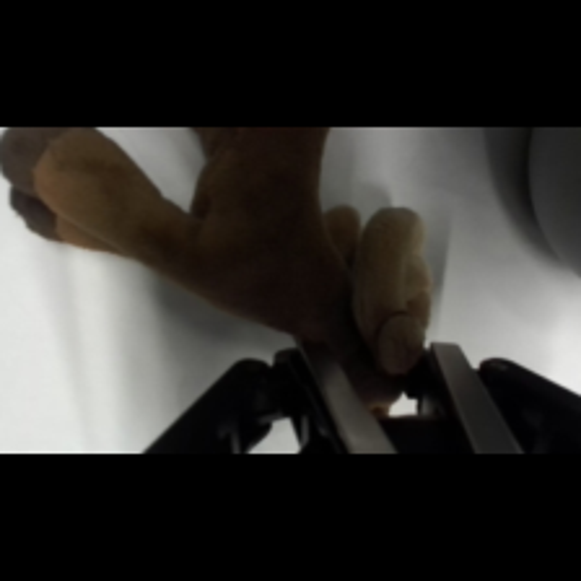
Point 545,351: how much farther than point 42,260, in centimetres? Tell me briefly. 4.4cm.
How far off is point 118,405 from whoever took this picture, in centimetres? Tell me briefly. Somewhere near 16.4cm.
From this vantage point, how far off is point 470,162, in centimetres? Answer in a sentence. It's roughly 15.7cm from the lens.
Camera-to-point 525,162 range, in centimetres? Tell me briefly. Depth: 16.1cm.
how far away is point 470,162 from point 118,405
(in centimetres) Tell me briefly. About 22.0cm, straight-line.
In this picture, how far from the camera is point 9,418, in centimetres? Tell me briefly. Around 15.9cm.
